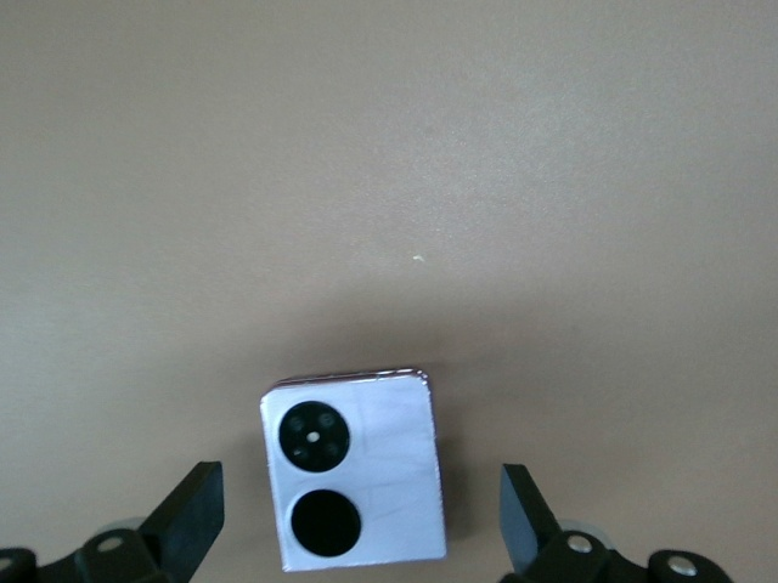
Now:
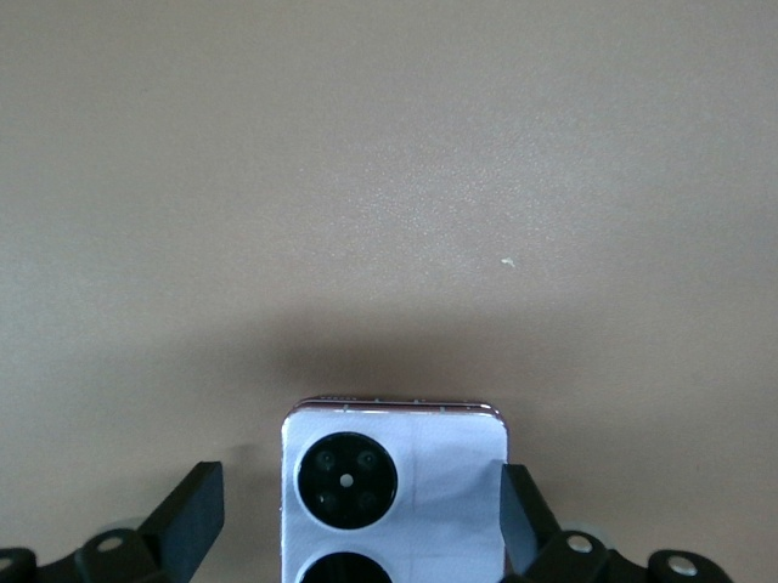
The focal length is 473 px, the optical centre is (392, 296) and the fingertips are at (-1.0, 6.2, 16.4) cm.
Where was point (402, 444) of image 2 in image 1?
[351, 405]
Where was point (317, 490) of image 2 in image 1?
[293, 446]
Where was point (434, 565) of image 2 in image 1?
[387, 492]
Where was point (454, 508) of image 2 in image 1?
[395, 448]
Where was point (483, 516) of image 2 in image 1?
[417, 452]
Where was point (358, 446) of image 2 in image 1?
[318, 410]
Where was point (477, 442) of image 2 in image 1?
[406, 397]
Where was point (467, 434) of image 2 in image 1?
[397, 392]
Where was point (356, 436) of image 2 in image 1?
[316, 403]
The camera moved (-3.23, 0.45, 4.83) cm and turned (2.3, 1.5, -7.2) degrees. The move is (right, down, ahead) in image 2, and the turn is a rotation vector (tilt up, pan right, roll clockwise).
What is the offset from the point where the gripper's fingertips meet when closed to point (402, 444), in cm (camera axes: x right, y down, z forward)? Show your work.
Match in image 1: (351, 405)
Lens distortion: small
With the camera's turn undone = (351, 405) rotated by (-2.3, -1.5, 7.2) degrees = (323, 419)
Disparity in x = 323 - 402 = -79 px
Pixels from centre = 323 - 392 = -69 px
Depth = (focal length × move right - pixels from centre × move ahead) / disparity = (473 × (-3.23) - (-69) × 4.83) / (-79) = (-1527.79 - (-333.27)) / (-79) = -1194.52 / (-79) = 15.1 cm
Right of the camera = (x - centre x) × depth / focal length = (402 - 392) × 15.1 / 473 = 0.3 cm
Down from the camera = (y - centre y) × depth / focal length = (444 - 296) × 15.1 / 473 = 4.7 cm
Offset = (right, down, depth) - fingertips = (0.3, 4.7, 15.1) - (-1.0, 6.2, 16.4) = (1.3, -1.5, -1.3) cm
Between the fingers? maybe
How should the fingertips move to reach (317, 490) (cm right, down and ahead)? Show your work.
Match in image 1: (293, 446)
Lens distortion: small
With the camera's turn undone = (293, 446) rotated by (-2.3, -1.5, 7.2) degrees = (259, 453)
Disparity in x = 259 - 317 = -58 px
Pixels from centre = 259 - 392 = -133 px
Depth = (focal length × move right - pixels from centre × move ahead) / disparity = (473 × (-3.23) - (-133) × 4.83) / (-58) = (-1527.79 - (-642.39)) / (-58) = -885.4 / (-58) = 15.3 cm
Right of the camera = (x - centre x) × depth / focal length = (317 - 392) × 15.3 / 473 = -2.4 cm
Down from the camera = (y - centre y) × depth / focal length = (490 - 296) × 15.3 / 473 = 6.3 cm
Offset = (right, down, depth) - fingertips = (-2.4, 6.3, 15.3) - (-1.0, 6.2, 16.4) = (-1.4, 0.1, -1.1) cm
Between the fingers? yes
